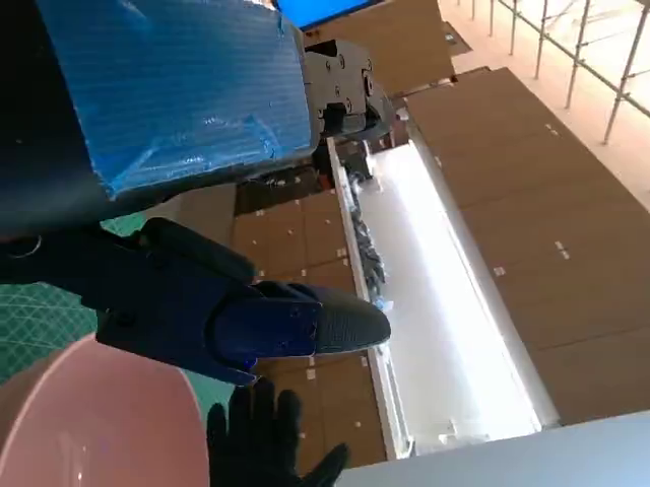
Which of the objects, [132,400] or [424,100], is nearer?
[132,400]

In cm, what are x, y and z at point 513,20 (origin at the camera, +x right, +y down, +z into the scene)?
(186.4, -221.8, 387.7)

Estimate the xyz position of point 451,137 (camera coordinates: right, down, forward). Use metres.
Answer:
(0.934, -0.795, 2.906)

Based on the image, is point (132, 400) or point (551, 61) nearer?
point (132, 400)

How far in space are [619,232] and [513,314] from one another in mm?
725

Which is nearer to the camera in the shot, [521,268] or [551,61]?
[521,268]

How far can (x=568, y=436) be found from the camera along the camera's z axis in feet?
2.918

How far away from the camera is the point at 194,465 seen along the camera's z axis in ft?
1.109

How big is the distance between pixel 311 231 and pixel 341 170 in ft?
2.301

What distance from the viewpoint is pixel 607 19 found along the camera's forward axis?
114.47 inches

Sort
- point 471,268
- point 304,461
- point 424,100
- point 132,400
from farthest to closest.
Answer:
point 424,100, point 471,268, point 304,461, point 132,400

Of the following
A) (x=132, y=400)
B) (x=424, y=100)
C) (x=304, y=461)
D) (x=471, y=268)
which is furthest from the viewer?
(x=424, y=100)

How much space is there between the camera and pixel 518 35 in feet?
12.594

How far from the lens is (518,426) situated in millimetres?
1830

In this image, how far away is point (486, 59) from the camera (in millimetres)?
3942

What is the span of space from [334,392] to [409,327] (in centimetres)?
67.9

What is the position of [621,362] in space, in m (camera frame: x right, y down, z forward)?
(1.225, 0.482, 1.625)

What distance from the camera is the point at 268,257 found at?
8.326 feet

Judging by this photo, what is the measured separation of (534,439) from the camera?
2.973 feet

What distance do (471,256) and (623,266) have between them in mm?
703

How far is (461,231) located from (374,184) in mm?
1051

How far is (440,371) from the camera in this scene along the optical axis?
2107mm

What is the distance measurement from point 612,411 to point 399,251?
4.832 ft
